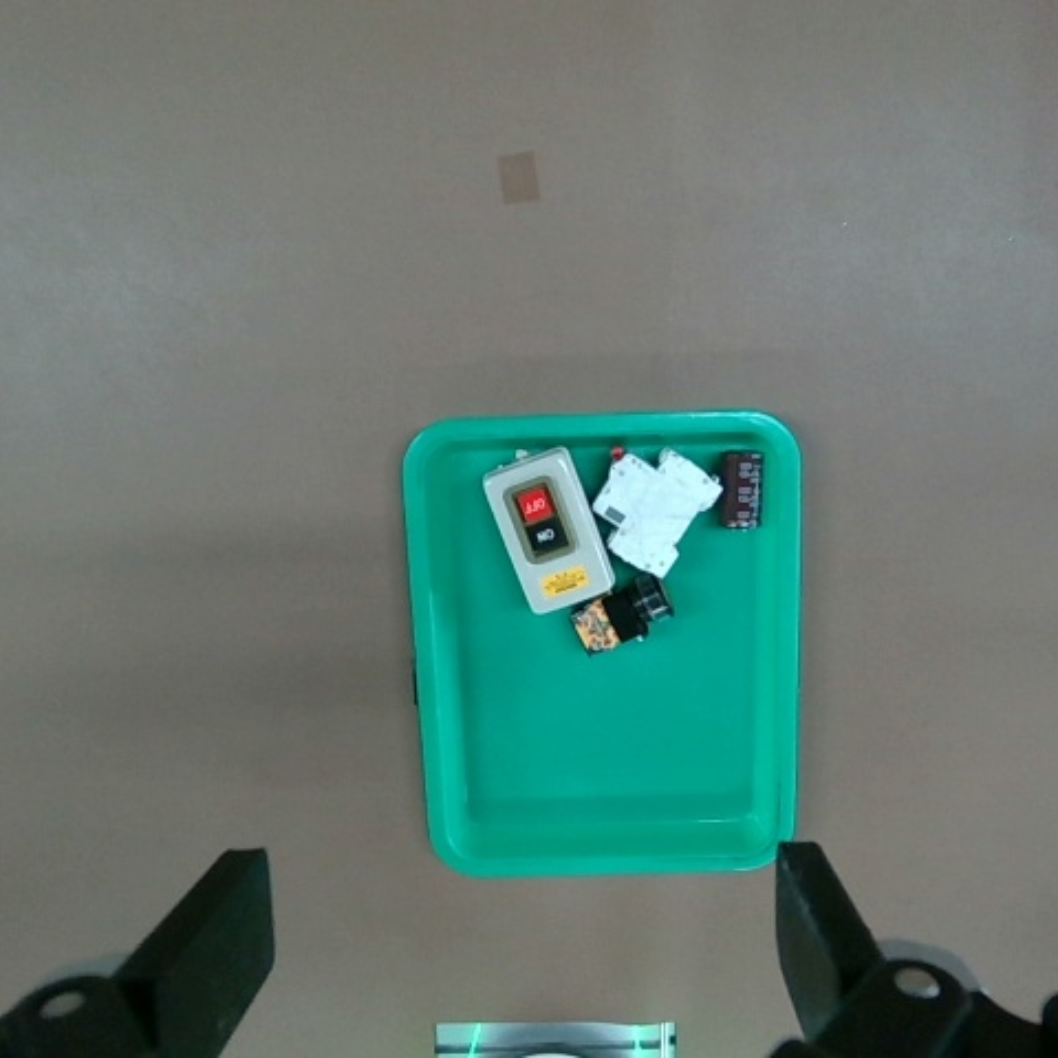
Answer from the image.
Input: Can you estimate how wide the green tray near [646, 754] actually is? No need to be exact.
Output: approximately 27 centimeters
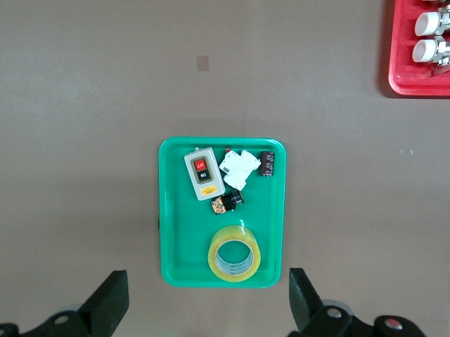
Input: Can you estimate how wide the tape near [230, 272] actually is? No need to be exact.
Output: approximately 11 centimeters
